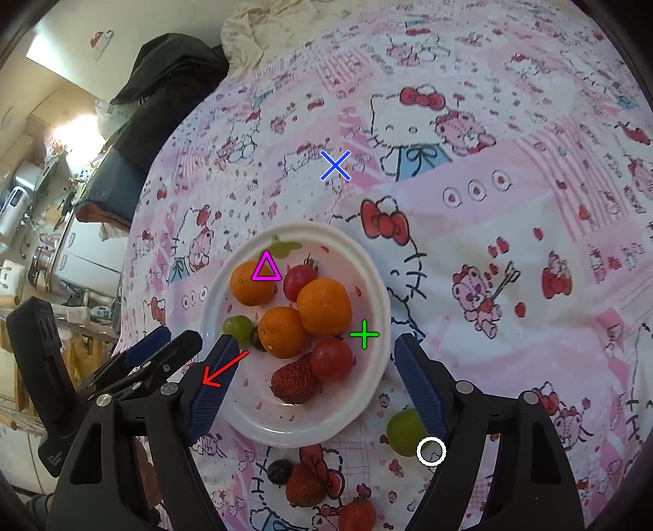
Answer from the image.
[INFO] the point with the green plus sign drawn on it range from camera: 18 cm
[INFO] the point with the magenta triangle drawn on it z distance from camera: 25 cm
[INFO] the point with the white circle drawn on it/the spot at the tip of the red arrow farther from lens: The point with the white circle drawn on it
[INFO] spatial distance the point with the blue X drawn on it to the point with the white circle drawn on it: 26 cm
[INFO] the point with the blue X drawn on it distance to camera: 24 cm
